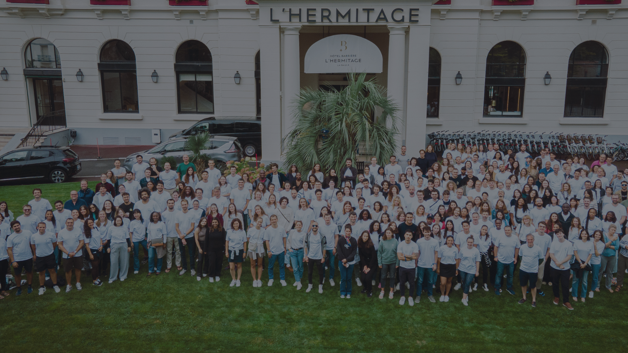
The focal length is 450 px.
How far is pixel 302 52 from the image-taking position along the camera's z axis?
2294cm

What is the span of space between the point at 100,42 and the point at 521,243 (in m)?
23.9

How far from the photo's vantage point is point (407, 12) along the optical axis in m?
15.9

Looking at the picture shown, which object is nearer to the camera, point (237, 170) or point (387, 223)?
point (387, 223)

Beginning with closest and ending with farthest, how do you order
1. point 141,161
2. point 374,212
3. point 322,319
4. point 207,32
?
point 322,319 < point 374,212 < point 141,161 < point 207,32

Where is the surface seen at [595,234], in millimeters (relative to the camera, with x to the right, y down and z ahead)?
(5699, 1175, 8983)

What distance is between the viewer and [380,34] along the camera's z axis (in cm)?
2232

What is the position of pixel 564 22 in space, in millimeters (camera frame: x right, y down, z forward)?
(12546, -7731, 22173)

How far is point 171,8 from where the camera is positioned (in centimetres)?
2435

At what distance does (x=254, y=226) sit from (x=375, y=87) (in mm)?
6510

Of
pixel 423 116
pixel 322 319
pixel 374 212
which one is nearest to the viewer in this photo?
pixel 322 319

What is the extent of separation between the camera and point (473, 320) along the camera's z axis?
29.0 ft

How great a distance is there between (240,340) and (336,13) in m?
11.9

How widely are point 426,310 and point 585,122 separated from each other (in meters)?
18.8

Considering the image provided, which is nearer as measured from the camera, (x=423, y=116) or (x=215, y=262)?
(x=215, y=262)

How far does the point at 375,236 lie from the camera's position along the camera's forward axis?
9724mm

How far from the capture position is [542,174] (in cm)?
1269

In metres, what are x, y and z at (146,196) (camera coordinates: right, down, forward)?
(-3.89, 0.46, 10.76)

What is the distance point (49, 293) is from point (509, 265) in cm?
986

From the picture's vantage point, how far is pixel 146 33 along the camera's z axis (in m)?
25.0

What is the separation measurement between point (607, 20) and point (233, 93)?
19423 mm

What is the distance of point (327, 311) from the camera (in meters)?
9.26
